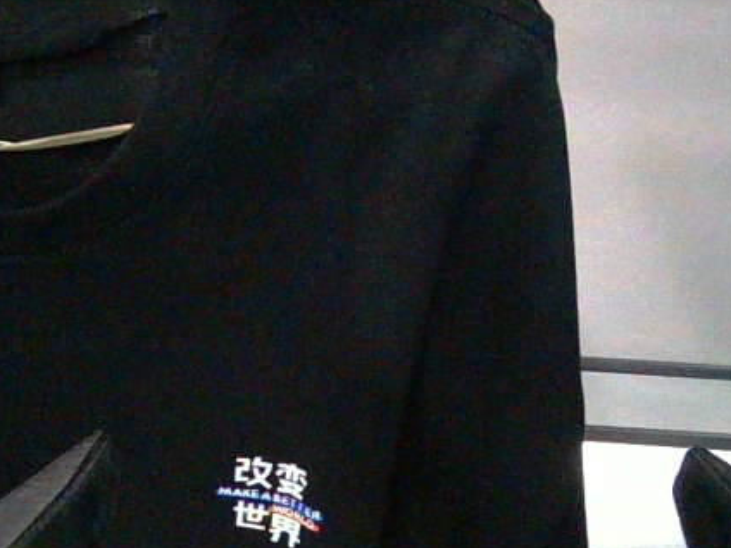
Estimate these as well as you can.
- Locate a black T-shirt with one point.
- 295,292
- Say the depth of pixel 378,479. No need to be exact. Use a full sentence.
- Looking through the camera, pixel 378,479 is about 30 centimetres away.
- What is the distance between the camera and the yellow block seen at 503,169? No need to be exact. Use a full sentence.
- I can't see the yellow block here.
